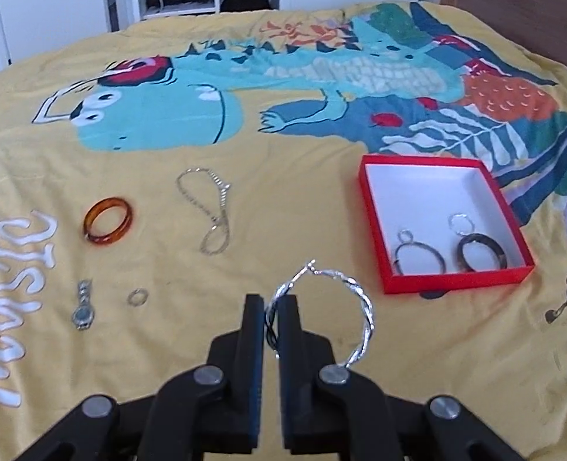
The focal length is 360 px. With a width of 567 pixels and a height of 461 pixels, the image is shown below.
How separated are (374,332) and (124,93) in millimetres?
689

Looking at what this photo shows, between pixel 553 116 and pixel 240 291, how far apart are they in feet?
2.322

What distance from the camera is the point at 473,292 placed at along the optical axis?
1.265 ft

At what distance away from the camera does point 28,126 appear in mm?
604

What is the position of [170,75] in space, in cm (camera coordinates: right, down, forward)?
(-26.0, -35.5, 74.5)

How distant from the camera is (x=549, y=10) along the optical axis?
76.9 centimetres

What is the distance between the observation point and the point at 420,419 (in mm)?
67

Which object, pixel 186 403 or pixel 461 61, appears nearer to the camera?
pixel 186 403

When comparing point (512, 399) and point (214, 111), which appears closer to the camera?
point (512, 399)

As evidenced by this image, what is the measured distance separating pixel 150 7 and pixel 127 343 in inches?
66.89

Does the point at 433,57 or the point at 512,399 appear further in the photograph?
the point at 433,57

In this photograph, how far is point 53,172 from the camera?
0.499m

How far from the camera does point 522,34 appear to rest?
3.072 feet

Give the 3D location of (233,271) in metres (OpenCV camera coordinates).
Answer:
(-0.055, 0.046, 0.399)

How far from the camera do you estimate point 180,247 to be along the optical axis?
41.9 centimetres

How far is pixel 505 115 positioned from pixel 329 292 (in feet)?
1.930

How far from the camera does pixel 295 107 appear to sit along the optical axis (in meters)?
0.653

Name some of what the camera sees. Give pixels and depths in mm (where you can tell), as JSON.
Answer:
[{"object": "bed", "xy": [447, 353], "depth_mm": 333}, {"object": "silver chain", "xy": [212, 209]}, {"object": "twisted silver hoop", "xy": [362, 314]}]
